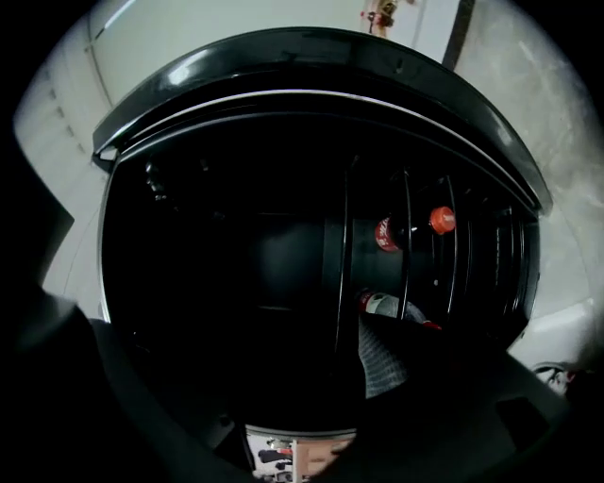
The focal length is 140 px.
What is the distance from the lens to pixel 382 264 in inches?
14.13

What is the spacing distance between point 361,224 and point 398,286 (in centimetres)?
20.5

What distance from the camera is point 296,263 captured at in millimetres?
407

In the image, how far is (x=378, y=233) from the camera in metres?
0.235

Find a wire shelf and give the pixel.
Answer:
[408,246]

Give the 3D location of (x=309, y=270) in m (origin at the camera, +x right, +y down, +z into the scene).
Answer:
(0.015, 0.078, 0.404)

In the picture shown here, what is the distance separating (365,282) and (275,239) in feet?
0.929

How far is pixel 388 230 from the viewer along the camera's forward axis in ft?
0.675

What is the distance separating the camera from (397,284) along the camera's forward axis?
0.352m

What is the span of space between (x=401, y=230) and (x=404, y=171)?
8.1cm

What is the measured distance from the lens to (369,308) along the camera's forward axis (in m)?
0.243

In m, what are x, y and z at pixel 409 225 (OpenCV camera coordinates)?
(0.125, -0.021, 0.147)

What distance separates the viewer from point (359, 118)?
0.327 ft

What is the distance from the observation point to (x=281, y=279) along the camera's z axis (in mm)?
407
